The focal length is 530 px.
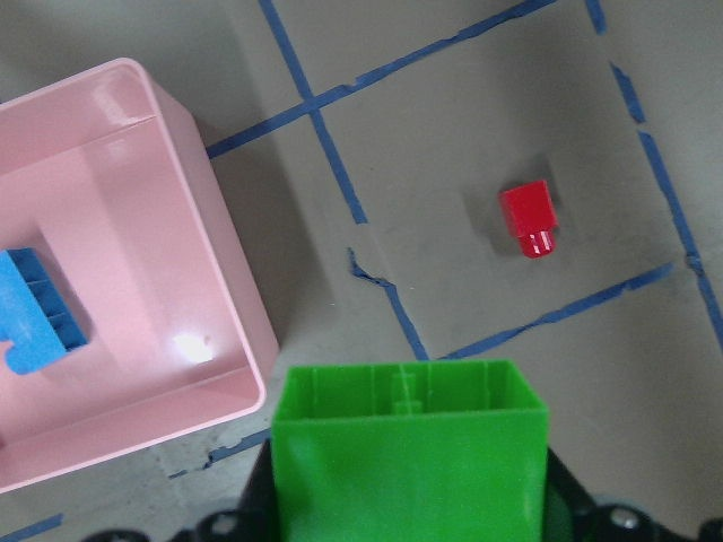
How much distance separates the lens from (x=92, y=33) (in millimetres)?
428

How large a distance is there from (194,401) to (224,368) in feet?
0.147

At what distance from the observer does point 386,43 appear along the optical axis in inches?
16.59

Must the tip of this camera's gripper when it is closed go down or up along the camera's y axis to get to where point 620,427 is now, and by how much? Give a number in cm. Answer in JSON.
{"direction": "down", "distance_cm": 7.6}

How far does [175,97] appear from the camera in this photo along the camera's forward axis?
432 millimetres

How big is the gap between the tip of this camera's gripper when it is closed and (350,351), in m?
0.290

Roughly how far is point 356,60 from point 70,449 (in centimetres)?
37.5

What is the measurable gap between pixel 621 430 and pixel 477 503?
0.390 metres

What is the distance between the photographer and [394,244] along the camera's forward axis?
43.8 cm

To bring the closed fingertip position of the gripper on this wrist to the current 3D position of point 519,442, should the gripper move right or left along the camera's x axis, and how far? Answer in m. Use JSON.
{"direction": "right", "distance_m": 0.023}

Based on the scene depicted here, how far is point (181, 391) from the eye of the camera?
0.452m

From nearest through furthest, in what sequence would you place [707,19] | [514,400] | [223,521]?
[223,521], [514,400], [707,19]

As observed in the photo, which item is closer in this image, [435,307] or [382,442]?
[382,442]

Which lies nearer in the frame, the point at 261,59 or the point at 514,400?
the point at 514,400

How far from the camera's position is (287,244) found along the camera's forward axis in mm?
441

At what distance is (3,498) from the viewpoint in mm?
474

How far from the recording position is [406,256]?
439 millimetres

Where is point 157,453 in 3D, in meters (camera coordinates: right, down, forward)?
(-0.183, 0.162, 0.465)

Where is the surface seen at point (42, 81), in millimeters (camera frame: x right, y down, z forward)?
(-267, -157, 434)

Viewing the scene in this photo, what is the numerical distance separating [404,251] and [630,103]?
21.6cm

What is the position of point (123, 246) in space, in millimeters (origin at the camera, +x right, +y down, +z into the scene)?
(-202, -21, 443)

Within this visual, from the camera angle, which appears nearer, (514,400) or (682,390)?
(514,400)

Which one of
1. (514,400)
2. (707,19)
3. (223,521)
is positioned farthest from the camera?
(707,19)

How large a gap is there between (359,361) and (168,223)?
0.199m

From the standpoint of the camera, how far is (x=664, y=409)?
444mm

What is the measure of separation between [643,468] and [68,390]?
503 mm

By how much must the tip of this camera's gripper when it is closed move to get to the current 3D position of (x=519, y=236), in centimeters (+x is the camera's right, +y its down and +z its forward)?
(10.8, -8.4, 24.7)
